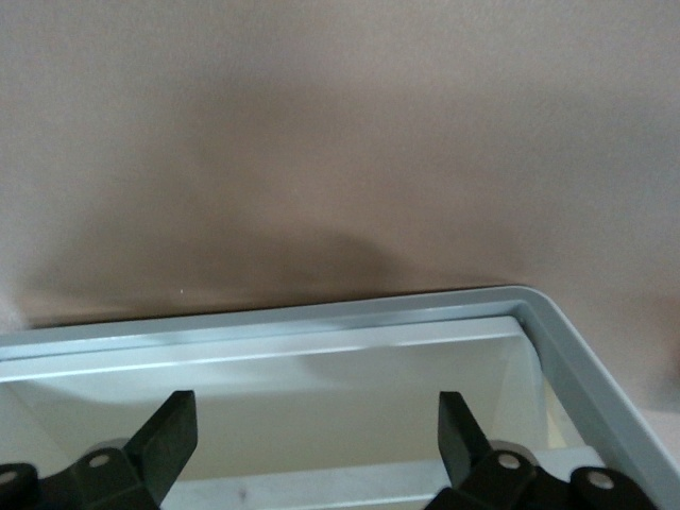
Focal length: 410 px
How much further from the lens than the point at (627, 186) is the lowest drawer at (318, 410)?
a: 8.7 cm
b: 4.4 cm
=> b
Of the point at (514, 441) and the point at (505, 129), which sits deeper in the scene?
a: the point at (505, 129)
b: the point at (514, 441)
=> b
Estimate how far from the lens the point at (464, 112) is.
a: 15.5 cm
b: 7.2 cm
=> a
Work out how far the point at (231, 359) is from the camera's viewpoint.
a: 10.0 cm
b: 18.7 cm
=> b
Could you figure out which of the point at (401, 329) and the point at (129, 177) is farther away?
a: the point at (129, 177)
b: the point at (401, 329)
=> b
How far are the point at (129, 177) and the lowest drawer at (318, 410) from each other?
a: 33.8 cm
b: 22.1 cm
c: 51.5 cm
d: 14.5 cm
=> d
How far is the point at (514, 441) to the point at (464, 112)?
a: 16.7 cm
b: 6.0 cm
c: 10.0 cm
d: 28.0 cm
=> a
Measure the straight-line distance from the point at (627, 186) to the point at (231, 359).
a: 18.9 cm
b: 36.9 cm
c: 141.6 cm
d: 72.3 cm
=> a
